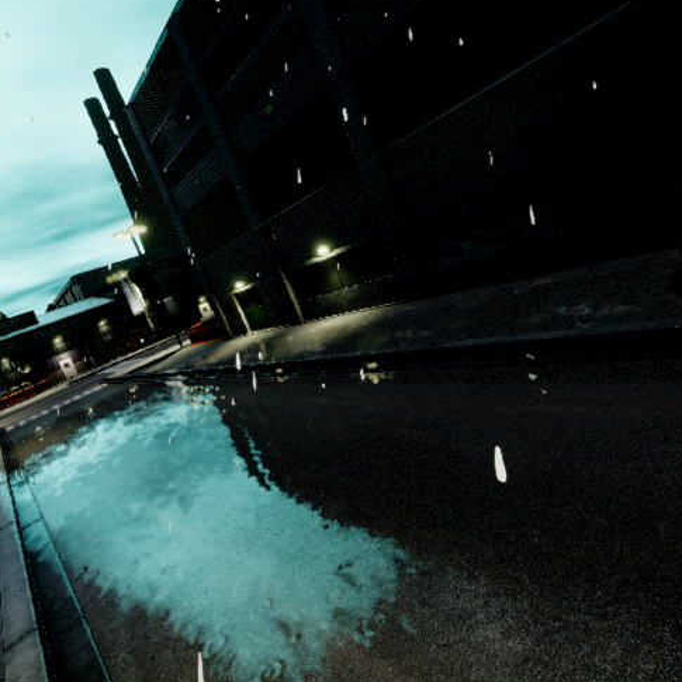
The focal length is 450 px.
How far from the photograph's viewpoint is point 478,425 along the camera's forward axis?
20.2 feet

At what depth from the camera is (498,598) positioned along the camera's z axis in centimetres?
356

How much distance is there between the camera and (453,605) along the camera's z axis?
3.65 metres

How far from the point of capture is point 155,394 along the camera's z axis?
19295 millimetres

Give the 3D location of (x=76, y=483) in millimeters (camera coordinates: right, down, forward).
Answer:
(-6404, 3410, 10896)

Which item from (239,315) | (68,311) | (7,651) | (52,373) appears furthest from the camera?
(68,311)

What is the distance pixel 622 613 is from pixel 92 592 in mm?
5889

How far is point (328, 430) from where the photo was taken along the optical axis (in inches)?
314

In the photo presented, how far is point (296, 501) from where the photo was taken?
608 cm

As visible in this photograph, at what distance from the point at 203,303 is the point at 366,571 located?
204 ft

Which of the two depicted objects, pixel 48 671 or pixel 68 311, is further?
pixel 68 311

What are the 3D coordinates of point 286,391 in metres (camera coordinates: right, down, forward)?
(-1.41, 1.26, 11.55)

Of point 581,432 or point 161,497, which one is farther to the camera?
point 161,497

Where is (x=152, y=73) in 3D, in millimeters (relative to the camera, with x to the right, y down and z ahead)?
(-9868, -14028, 22497)

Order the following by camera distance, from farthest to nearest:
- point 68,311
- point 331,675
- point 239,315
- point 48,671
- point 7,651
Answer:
point 68,311 > point 239,315 > point 7,651 > point 48,671 > point 331,675

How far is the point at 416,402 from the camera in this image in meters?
7.67

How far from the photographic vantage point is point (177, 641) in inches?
173

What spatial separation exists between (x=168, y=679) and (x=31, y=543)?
573 centimetres

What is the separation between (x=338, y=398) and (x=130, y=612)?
5.22 meters

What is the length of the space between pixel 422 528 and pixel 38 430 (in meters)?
24.2

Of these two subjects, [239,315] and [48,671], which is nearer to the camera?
[48,671]

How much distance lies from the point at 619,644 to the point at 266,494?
4610 millimetres

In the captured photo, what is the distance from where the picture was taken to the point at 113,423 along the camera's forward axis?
54.1ft
